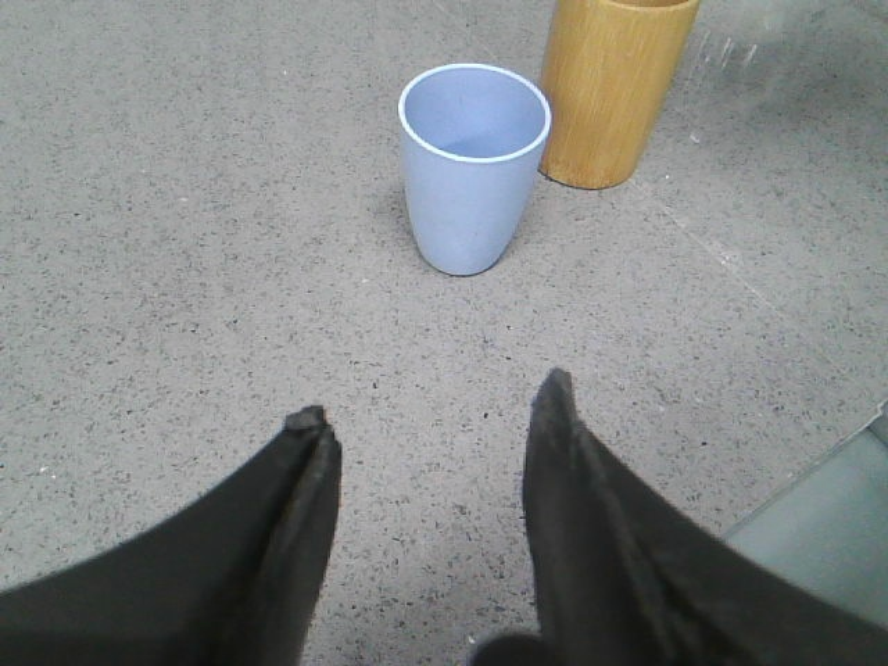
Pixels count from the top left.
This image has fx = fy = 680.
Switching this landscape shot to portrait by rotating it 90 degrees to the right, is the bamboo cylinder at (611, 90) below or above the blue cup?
Below
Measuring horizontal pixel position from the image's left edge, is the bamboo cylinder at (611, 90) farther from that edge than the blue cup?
Yes
